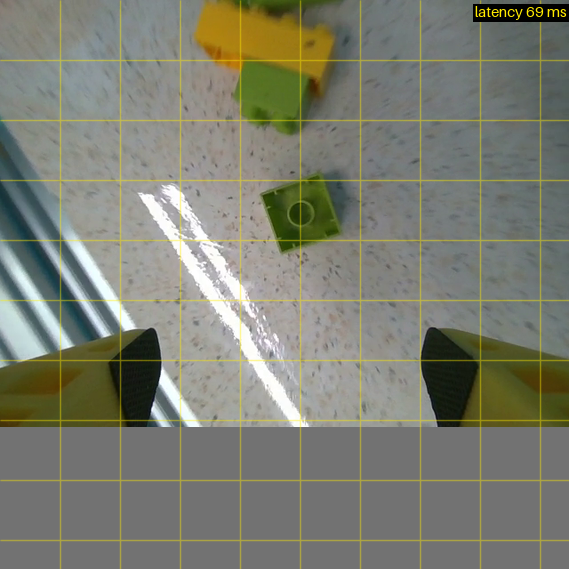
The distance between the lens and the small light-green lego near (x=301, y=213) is 7 inches.
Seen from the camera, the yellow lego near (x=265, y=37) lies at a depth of 6 inches.
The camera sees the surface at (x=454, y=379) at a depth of 3 inches.
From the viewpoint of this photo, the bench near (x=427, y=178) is 7 inches away.
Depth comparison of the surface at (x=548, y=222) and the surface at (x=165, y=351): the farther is the surface at (x=165, y=351).
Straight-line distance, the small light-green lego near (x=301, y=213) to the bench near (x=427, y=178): 3 inches.
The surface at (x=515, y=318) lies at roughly 7 inches from the camera.
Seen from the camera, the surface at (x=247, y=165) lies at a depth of 8 inches.
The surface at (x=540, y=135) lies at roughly 7 inches from the camera.
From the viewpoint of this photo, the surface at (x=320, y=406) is 8 inches away.
